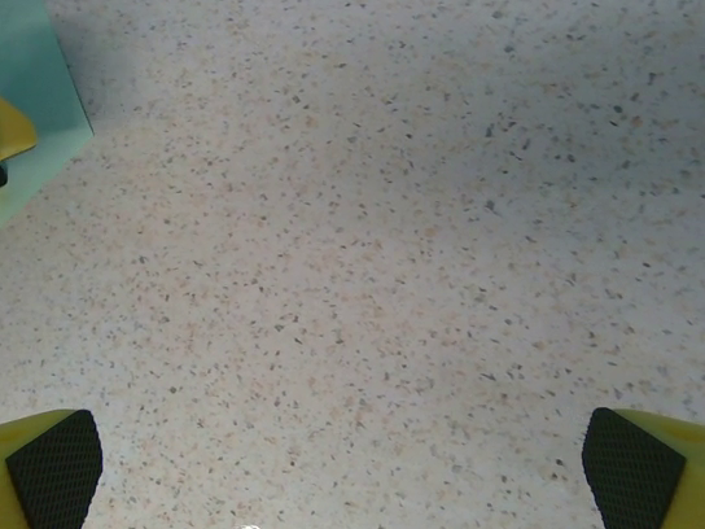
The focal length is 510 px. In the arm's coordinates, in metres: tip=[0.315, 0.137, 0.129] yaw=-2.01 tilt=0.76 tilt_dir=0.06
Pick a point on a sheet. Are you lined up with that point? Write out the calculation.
Sheet: pixel (21, 53)
Spot straight below the gripper: (466, 386)
Gap right in the image ≈ -0.304 m
Gap up in the image ≈ 0.226 m
Image right, in the arm's axes = (cos(yaw), sin(yaw)) = (cos(-2.01), sin(-2.01)) = (-0.425, -0.905)
Image up, in the arm's axes = (-sin(yaw), cos(yaw)) = (0.905, -0.425)
Move = gap right * image right + gap up * image up = -0.304 * (-0.425, -0.905) + 0.226 * (0.905, -0.425) = (0.334, 0.179) m
Goal = tip + move = (0.315, 0.137) + (0.334, 0.179) = (0.649, 0.316) m
Distance to move = sqrt(0.334^2 + 0.179^2) = 0.379 m
Lined up (within 0.02 m)? 0.379 >= 0.02, so no
